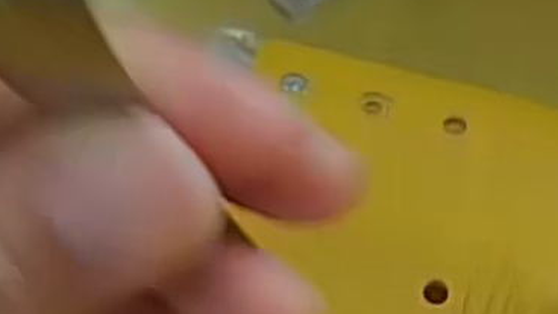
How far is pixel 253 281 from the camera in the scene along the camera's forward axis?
105 millimetres

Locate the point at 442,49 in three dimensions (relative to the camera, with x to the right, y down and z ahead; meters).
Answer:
(0.044, -0.029, 0.269)

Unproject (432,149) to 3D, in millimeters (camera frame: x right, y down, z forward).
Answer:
(31, -2, 197)

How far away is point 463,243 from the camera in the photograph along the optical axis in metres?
0.18

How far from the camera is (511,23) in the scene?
27.6 cm

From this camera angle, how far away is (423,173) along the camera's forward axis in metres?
0.19

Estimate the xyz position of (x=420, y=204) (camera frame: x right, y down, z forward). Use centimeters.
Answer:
(2.7, 0.9, 19.0)

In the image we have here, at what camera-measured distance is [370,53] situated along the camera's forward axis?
0.27 m

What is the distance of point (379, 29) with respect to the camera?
27.3 cm

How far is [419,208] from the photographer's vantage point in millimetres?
189

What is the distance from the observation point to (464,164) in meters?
0.19

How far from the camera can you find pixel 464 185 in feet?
0.63
